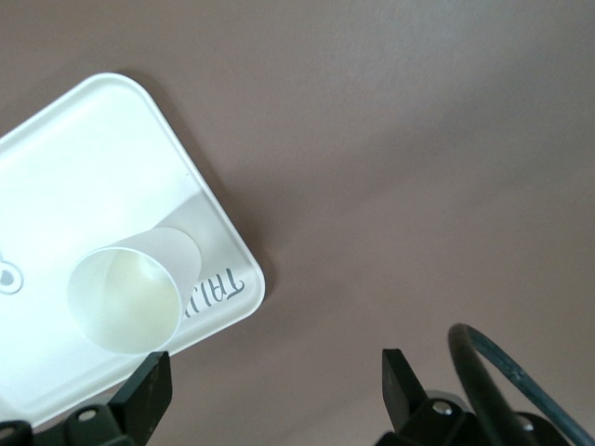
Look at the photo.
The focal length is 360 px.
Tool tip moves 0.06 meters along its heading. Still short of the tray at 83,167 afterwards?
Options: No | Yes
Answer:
Yes
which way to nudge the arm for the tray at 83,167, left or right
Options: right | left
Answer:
left
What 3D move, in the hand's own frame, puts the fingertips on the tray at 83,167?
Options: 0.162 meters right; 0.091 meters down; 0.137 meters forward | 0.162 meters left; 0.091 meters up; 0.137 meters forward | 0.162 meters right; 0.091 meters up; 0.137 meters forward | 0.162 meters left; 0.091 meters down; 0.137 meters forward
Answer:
0.162 meters left; 0.091 meters up; 0.137 meters forward
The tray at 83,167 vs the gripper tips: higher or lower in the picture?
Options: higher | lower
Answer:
higher
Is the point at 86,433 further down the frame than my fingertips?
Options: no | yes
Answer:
yes
